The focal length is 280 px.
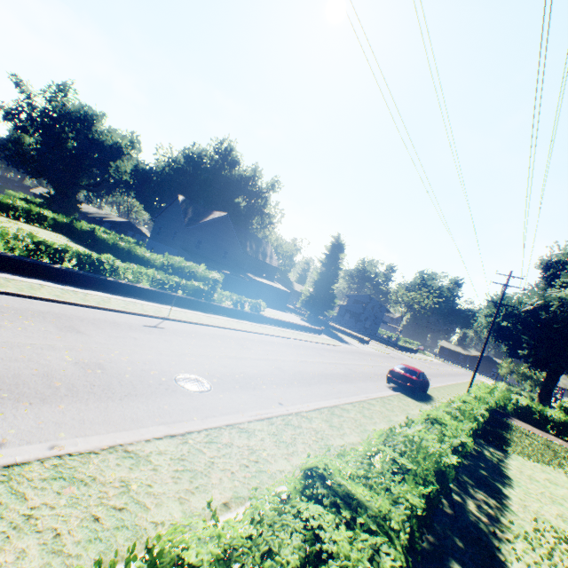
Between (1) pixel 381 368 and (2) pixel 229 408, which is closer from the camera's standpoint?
(2) pixel 229 408

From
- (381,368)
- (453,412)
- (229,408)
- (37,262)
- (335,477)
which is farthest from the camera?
(381,368)

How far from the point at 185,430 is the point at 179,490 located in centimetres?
160

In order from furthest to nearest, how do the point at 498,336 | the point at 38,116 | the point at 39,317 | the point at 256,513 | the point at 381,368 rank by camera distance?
the point at 38,116
the point at 498,336
the point at 381,368
the point at 39,317
the point at 256,513

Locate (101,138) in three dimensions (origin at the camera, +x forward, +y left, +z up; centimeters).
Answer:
(6419, 4122, 3300)

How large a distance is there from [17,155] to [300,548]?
280 feet

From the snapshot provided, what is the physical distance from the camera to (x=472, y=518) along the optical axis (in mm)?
6867

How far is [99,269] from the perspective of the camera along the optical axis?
15.6 meters

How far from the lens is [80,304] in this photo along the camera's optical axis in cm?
1173

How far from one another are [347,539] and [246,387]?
7.59 metres

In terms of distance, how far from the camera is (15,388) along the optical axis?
216 inches

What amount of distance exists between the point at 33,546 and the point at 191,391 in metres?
4.94

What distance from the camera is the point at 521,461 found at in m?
13.1

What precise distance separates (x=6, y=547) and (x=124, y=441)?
2.07 metres

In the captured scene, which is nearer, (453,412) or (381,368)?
(453,412)

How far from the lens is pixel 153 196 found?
185 feet

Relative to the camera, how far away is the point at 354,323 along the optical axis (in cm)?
6756

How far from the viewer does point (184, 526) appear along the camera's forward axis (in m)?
2.09

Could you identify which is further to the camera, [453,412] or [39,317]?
[453,412]

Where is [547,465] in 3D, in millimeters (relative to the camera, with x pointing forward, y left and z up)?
(13984, -12957, -8937)

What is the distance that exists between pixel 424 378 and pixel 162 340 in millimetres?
17434

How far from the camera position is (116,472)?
14.2 feet

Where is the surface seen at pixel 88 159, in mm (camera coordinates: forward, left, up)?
(67375, 46426, 29582)
